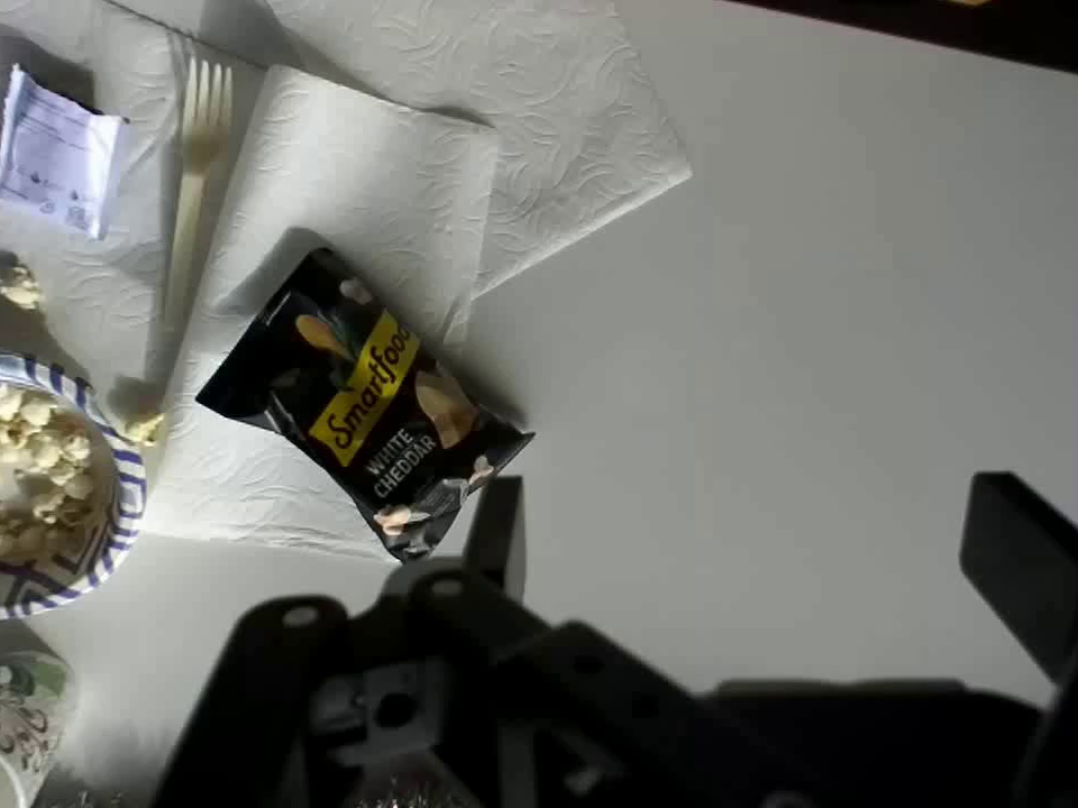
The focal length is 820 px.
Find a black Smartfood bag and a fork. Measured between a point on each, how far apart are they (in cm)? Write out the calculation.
Black Smartfood bag: at (374, 405), depth ~ 47.3 cm
Fork: at (195, 158), depth ~ 46.9 cm
Offset across the image ~ 17.3 cm
Depth offset = 47.3 - 46.9 = 0.4 cm
Distance = sqrt(offset across the image**2 + depth offset**2) = sqrt(17.3**2 + 0.4**2) = 17.3 cm
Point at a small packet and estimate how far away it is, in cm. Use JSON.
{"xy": [57, 158], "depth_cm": 44.5}
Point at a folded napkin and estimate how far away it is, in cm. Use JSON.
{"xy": [363, 168], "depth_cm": 49.4}
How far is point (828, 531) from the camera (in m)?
0.607
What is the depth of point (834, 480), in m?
0.602
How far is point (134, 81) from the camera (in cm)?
46.2
